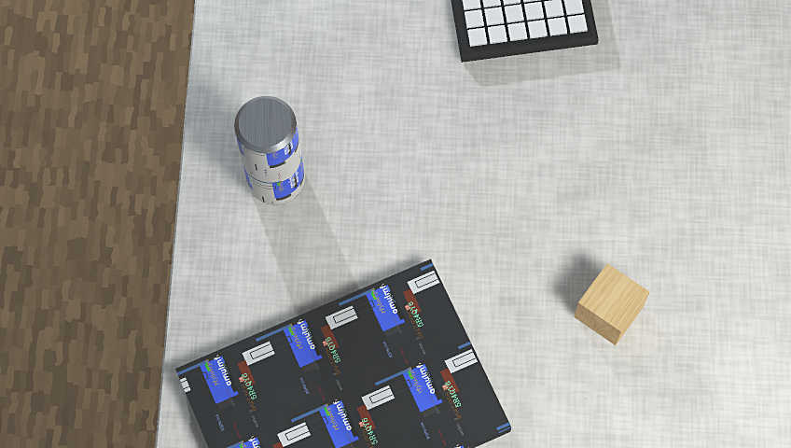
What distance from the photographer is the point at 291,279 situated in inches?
62.88

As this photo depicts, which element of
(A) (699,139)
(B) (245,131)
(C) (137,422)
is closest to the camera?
(B) (245,131)

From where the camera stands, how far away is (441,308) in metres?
1.569

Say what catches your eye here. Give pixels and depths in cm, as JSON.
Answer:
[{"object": "block", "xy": [611, 303], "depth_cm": 154.0}]

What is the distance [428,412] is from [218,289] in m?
0.222

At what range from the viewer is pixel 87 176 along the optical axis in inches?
101.19

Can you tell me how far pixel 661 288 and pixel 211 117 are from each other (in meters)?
0.445

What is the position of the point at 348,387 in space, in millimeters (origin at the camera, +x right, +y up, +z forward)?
(-41, -143, 1545)

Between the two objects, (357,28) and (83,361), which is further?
(83,361)

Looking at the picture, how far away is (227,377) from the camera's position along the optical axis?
154.9cm

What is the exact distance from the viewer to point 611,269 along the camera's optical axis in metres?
1.551

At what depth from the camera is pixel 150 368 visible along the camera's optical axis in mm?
2473

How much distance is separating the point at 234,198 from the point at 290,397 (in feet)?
0.657

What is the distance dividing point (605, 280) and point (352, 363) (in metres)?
0.234

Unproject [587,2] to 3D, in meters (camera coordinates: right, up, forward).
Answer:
(0.181, 0.209, 1.672)

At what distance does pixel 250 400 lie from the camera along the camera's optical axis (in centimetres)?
154.2

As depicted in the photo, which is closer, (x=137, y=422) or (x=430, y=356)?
(x=430, y=356)

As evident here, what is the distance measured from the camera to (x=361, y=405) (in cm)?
154.0
